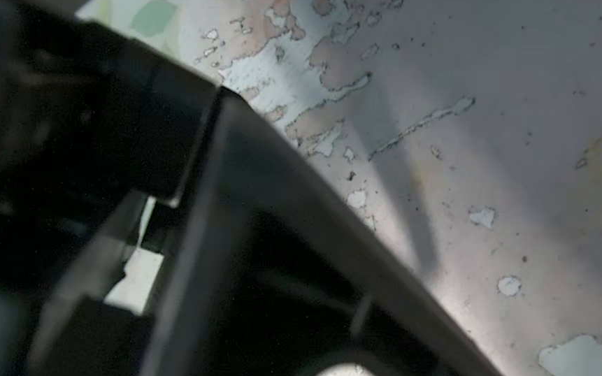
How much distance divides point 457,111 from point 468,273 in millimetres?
53

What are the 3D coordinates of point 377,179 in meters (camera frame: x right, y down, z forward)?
(0.030, -0.002, 0.176)

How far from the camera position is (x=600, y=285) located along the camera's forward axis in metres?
0.130

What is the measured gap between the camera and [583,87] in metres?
0.143

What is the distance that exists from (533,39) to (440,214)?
0.061m

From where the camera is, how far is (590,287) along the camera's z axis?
13.1cm

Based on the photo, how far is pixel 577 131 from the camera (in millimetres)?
142

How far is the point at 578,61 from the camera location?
0.145m

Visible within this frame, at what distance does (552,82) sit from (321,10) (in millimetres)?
94

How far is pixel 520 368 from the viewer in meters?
0.138

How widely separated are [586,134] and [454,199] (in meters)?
0.046

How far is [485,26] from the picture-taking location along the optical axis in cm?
16.4

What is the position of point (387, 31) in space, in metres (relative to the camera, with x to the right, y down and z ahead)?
(0.033, -0.052, 0.184)

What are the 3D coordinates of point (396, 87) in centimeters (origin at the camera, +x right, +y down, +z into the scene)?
(3.6, -3.3, 17.8)

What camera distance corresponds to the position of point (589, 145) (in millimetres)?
139

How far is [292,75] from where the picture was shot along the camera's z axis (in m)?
0.204
